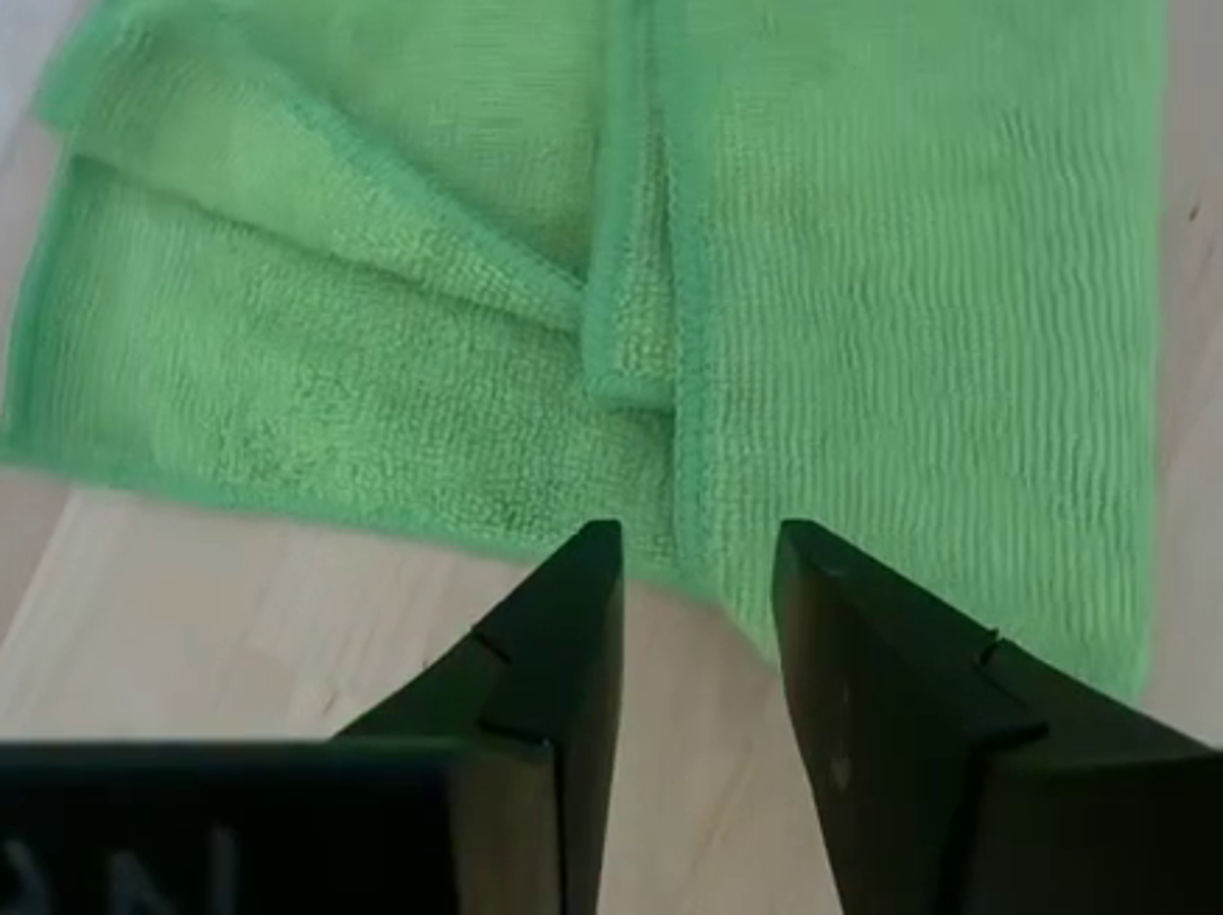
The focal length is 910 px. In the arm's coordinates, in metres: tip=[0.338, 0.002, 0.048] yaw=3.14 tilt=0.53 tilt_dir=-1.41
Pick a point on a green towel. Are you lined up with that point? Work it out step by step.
Green towel: pixel (591, 211)
Spot straight below the gripper: (695, 578)
Offset right in the picture ≈ -0.018 m
Offset up in the picture ≈ 0.068 m
Picture right, in the arm's axes = (cos(yaw), sin(yaw)) = (cos(3.14), sin(3.14)) = (-1.000, 0.002)
Picture up, in the arm's axes = (-sin(yaw), cos(yaw)) = (-0.002, -1.000)
Move = offset right × picture right + offset up × picture up = -0.018 × (-1.000, 0.002) + 0.068 × (-0.002, -1.000) = (0.018, -0.068) m
New position = tip + move = (0.338, 0.002) + (0.018, -0.068) = (0.356, -0.066) m
Distance to move = √(0.018² + (-0.068)²) = 0.070 m
Lined up (within 0.02 m)? 0.070 ≥ 0.02, so no
